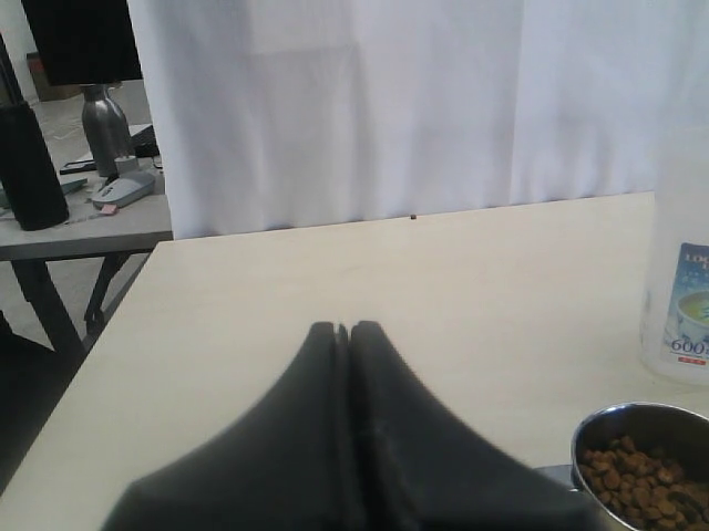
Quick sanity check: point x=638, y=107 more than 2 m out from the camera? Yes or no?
no
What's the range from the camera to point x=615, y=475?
approximately 0.264 m
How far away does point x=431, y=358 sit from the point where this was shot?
approximately 0.442 m
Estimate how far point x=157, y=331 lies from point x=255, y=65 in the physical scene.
approximately 0.298 m
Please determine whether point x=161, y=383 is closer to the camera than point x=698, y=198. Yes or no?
no
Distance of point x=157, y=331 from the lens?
approximately 0.518 m
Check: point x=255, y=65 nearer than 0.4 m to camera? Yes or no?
no
